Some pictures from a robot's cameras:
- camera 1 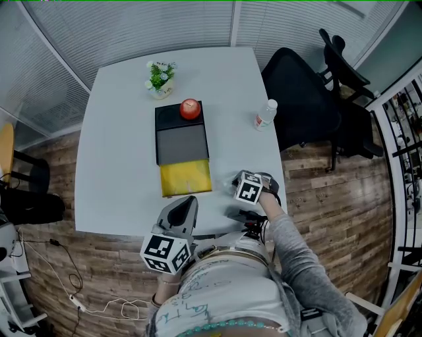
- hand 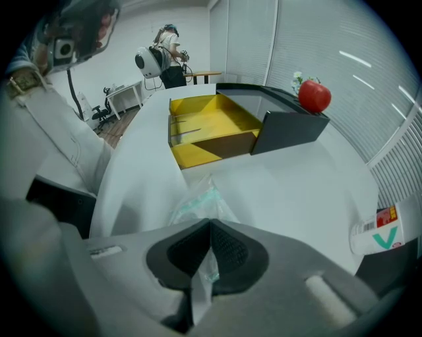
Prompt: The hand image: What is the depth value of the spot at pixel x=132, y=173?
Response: roughly 0.148 meters

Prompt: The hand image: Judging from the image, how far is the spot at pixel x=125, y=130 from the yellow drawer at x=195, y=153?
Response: roughly 2.358 meters

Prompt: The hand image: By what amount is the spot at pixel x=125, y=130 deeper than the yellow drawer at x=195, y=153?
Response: roughly 1.412 meters

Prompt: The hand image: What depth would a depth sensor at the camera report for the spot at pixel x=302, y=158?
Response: roughly 0.170 meters

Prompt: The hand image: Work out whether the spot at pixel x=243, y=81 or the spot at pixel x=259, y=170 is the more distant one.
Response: the spot at pixel x=243, y=81

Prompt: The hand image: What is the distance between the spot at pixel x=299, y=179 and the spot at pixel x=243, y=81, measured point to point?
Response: roughly 1.641 meters

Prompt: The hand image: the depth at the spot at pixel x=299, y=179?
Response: roughly 0.142 meters

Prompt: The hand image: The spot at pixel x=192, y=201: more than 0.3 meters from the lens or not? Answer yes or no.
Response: no

